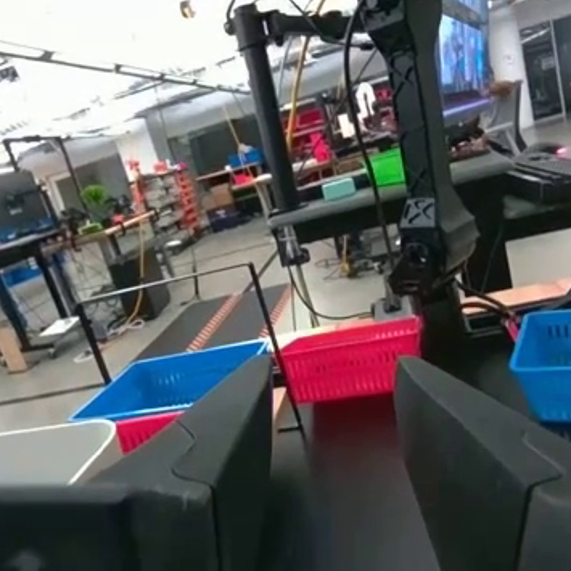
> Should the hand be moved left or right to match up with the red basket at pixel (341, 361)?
right
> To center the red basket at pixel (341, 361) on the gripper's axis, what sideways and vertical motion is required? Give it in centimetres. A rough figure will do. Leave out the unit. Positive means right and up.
(4, -20)
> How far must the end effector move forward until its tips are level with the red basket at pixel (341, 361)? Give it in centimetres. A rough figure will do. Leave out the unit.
39
